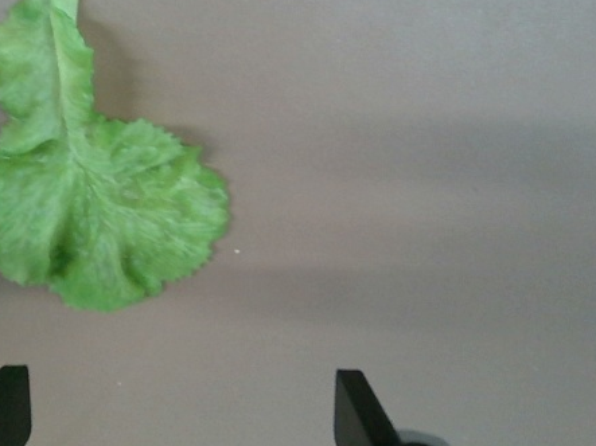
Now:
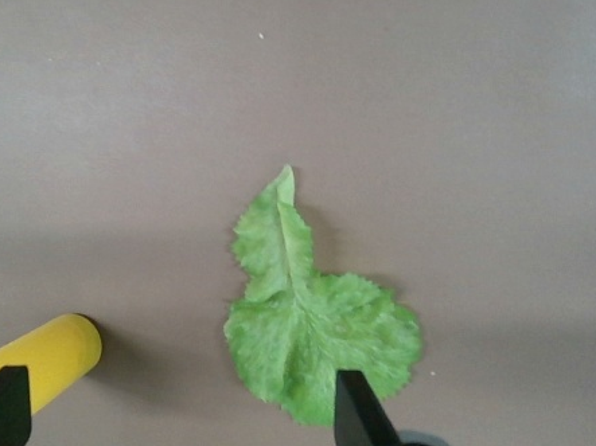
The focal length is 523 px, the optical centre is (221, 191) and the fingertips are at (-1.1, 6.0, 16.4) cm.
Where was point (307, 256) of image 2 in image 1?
[85, 92]
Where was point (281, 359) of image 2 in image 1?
[47, 230]
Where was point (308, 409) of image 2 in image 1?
[82, 291]
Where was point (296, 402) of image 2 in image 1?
[68, 283]
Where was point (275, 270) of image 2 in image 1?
[43, 110]
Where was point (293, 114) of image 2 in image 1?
out of view
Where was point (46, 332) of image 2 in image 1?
out of view
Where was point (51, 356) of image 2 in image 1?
out of view
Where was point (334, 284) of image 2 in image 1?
[120, 133]
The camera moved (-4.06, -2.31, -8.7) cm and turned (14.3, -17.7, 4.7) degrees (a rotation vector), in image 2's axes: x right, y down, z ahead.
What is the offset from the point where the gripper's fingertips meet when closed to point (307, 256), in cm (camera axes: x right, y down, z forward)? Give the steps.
Match in image 1: (85, 92)
Lens distortion: small
Without the rotation = (85, 92) rotated by (-14.3, 17.7, -4.7) degrees = (249, 230)
Shift in x = 249 − 307 = -58 px
Pixels from centre = 249 − 221 = 28 px
Depth = (focal length × move right − pixels from centre × move ahead) / shift = (523 × (-4.06) − 28 × (-8.7)) / (-58) = (-2123.38 − (-243.6)) / (-58) = -1879.78 / (-58) = 32.4 cm
Right of the camera = (x − centre x) × depth / focal length = (307 − 221) × 32.4 / 523 = 5.3 cm
Down from the camera = (y − centre y) × depth / focal length = (256 − 191) × 32.4 / 523 = 4.0 cm
From the fingertips = (right, down, depth) − fingertips = (5.3, 4.0, 32.4) − (-1.1, 6.0, 16.4) = (6.4, -2.0, 16.0) cm
Is that point where the fingertips would close? no
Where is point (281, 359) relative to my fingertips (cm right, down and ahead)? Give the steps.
Match in image 1: (47, 230)
Lens distortion: small
Without the rotation = (47, 230) rotated by (-14.3, 17.7, -4.7) degrees = (220, 370)
Shift in x = 220 − 281 = -61 px
Pixels from centre = 220 − 221 = -1 px
Depth = (focal length × move right − pixels from centre × move ahead) / shift = (523 × (-4.06) − (-1) × (-8.7)) / (-61) = (-2123.38 − 8.7) / (-61) = -2132.08 / (-61) = 35.0 cm
Right of the camera = (x − centre x) × depth / focal length = (281 − 221) × 35.0 / 523 = 4.0 cm
Down from the camera = (y − centre y) × depth / focal length = (359 − 191) × 35.0 / 523 = 11.2 cm
From the fingertips = (right, down, depth) − fingertips = (4.0, 11.2, 35.0) − (-1.1, 6.0, 16.4) = (5.1, 5.2, 18.6) cm
Is that point where the fingertips would close? no
